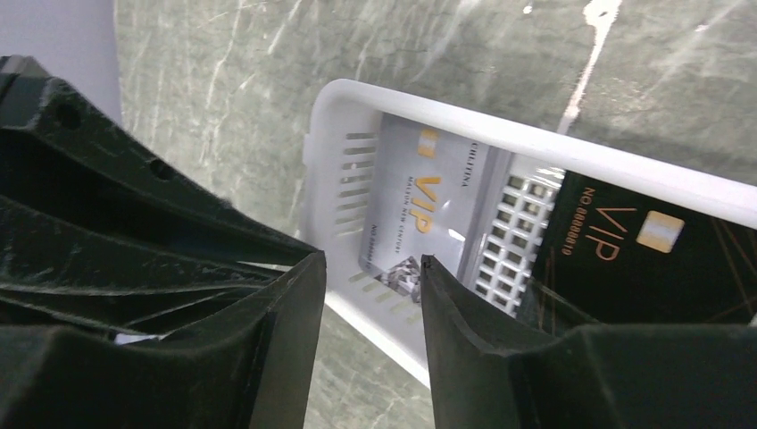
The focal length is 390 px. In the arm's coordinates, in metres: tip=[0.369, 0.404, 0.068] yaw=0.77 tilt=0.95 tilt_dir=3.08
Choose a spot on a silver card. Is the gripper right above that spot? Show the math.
Silver card: at (420, 206)
Going straight down, the gripper lands at: (428, 241)
Gap right in the picture ≈ -0.006 m
Gap up in the picture ≈ 0.015 m
Picture right, in the arm's axes = (cos(yaw), sin(yaw)) = (cos(0.77), sin(0.77)) = (0.718, 0.696)
Picture up, in the arm's axes = (-sin(yaw), cos(yaw)) = (-0.696, 0.718)
Move = gap right × picture right + gap up × picture up = -0.006 × (0.718, 0.696) + 0.015 × (-0.696, 0.718) = (-0.015, 0.007) m
Target = tip + move = (0.369, 0.404) + (-0.015, 0.007) = (0.354, 0.411) m
Distance to move = √((-0.015)² + 0.007²) = 0.017 m
Lined up (within 0.02 m)? 0.017 < 0.02, so yes
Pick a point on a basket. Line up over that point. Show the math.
Basket: at (536, 143)
Going straight down, the gripper lands at: (428, 241)
Gap right in the picture ≈ 0.056 m
Gap up in the picture ≈ 0.046 m
Picture right, in the arm's axes = (cos(yaw), sin(yaw)) = (cos(0.77), sin(0.77)) = (0.718, 0.696)
Picture up, in the arm's axes = (-sin(yaw), cos(yaw)) = (-0.696, 0.718)
Move = gap right × picture right + gap up × picture up = 0.056 × (0.718, 0.696) + 0.046 × (-0.696, 0.718) = (0.008, 0.072) m
Target = tip + move = (0.369, 0.404) + (0.008, 0.072) = (0.377, 0.476) m
Distance to move = √(0.008² + 0.072²) = 0.072 m
Lined up before moving (within 0.02 m)? 0.072 ≥ 0.02, so no
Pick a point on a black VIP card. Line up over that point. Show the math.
Black VIP card: at (643, 241)
Going straight down, the gripper lands at: (428, 241)
Gap right in the picture ≈ 0.078 m
Gap up in the picture ≈ 0.013 m
Picture right, in the arm's axes = (cos(yaw), sin(yaw)) = (cos(0.77), sin(0.77)) = (0.718, 0.696)
Picture up, in the arm's axes = (-sin(yaw), cos(yaw)) = (-0.696, 0.718)
Move = gap right × picture right + gap up × picture up = 0.078 × (0.718, 0.696) + 0.013 × (-0.696, 0.718) = (0.047, 0.064) m
Target = tip + move = (0.369, 0.404) + (0.047, 0.064) = (0.416, 0.468) m
Distance to move = √(0.047² + 0.064²) = 0.079 m
Lined up before moving (within 0.02 m)? 0.079 ≥ 0.02, so no
